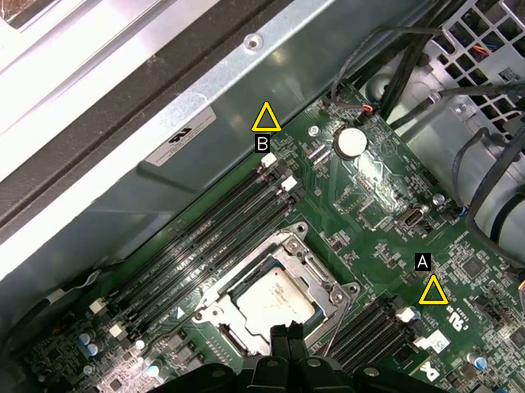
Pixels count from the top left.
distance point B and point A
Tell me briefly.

Close to 16.6 cm.

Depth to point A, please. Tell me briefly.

Somewhere near 22.6 cm.

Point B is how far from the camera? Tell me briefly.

Looks like 18.7 cm.

